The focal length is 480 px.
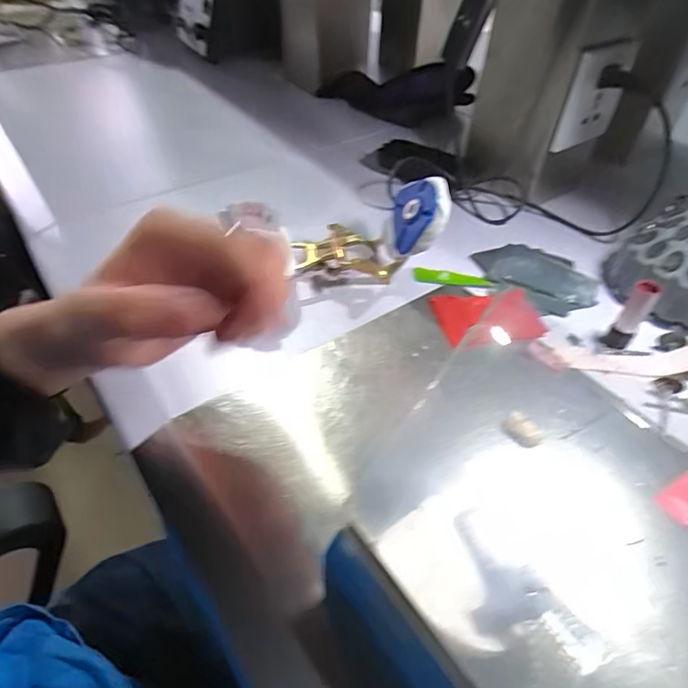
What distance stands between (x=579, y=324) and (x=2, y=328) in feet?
1.313

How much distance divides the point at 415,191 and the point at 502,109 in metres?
0.179

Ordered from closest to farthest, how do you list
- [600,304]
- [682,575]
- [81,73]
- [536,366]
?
[682,575], [536,366], [600,304], [81,73]

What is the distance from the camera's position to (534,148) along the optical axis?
1.861ft

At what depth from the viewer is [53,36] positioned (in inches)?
34.97

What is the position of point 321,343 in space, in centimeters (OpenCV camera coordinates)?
(-1.8, 0.0, 37.9)

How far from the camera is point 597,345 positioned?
1.243 ft

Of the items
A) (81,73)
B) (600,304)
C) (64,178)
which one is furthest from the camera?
(64,178)

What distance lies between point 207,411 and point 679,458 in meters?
0.308

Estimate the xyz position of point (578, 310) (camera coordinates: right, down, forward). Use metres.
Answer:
(0.199, -0.028, 0.409)

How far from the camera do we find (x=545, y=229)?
49.5 centimetres

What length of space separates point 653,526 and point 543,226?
31.5 cm

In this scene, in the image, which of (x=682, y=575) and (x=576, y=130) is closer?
(x=682, y=575)

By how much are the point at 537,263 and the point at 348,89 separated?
43.9cm

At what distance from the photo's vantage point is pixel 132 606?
428mm

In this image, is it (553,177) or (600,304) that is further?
(553,177)

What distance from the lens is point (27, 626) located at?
1.271 ft

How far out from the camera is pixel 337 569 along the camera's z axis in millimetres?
204

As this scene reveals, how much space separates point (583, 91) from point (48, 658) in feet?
2.100

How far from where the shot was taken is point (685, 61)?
534 mm

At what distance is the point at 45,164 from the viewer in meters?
0.974

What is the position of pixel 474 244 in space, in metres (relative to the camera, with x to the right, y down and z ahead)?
(0.128, -0.098, 0.472)

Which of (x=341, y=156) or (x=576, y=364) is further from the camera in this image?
(x=341, y=156)
